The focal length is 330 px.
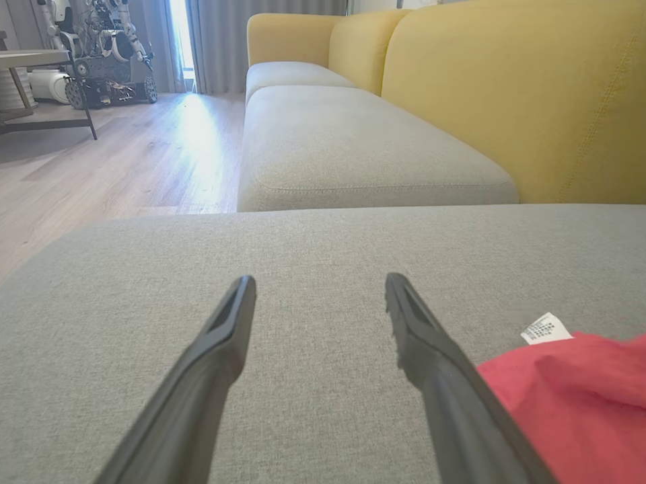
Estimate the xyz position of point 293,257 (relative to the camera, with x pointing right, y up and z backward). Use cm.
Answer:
(-2.9, -1.5, -32.3)

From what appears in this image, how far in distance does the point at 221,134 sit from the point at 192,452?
2276 mm

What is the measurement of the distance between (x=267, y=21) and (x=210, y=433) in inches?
117.90

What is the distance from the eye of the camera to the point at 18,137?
1.891 meters

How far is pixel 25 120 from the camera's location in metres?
2.284

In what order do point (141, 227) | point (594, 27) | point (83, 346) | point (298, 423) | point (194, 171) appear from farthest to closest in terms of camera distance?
1. point (194, 171)
2. point (594, 27)
3. point (141, 227)
4. point (83, 346)
5. point (298, 423)

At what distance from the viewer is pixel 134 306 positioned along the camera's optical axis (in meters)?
0.263

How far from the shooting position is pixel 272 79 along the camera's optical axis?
5.586ft

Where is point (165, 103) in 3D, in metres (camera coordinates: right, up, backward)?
(-1.354, 1.194, -2.835)

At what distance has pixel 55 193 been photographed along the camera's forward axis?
128.0 centimetres

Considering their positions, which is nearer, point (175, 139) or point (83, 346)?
point (83, 346)

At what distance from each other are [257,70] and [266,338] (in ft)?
7.483

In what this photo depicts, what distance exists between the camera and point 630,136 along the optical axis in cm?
58.1

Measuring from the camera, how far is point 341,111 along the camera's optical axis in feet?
3.270

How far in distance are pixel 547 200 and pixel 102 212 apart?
134.7 cm

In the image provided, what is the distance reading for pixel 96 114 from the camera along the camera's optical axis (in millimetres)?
2458

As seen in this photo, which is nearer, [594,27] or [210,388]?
[210,388]

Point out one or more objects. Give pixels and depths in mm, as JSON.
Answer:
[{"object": "yellow backrest", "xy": [560, 87], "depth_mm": 623}]
